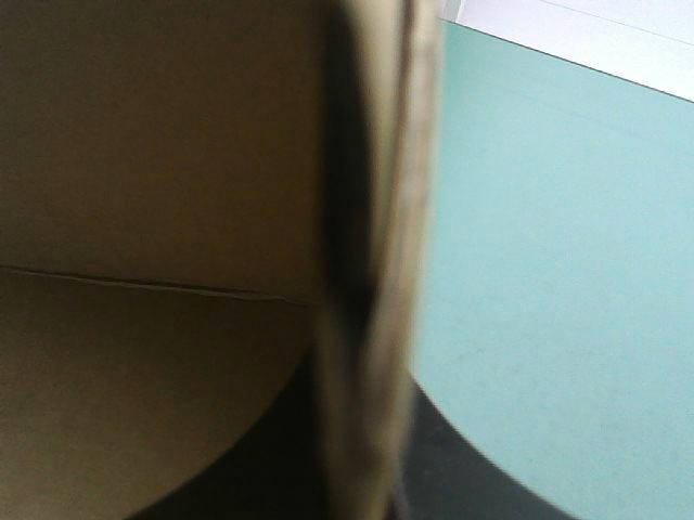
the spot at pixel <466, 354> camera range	9.3 inches.
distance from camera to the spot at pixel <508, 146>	12.6 inches.
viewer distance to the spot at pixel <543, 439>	8.6 inches.
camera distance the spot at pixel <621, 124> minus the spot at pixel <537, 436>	4.7 inches.
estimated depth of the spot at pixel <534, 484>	8.2 inches.
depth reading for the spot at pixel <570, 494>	8.1 inches.
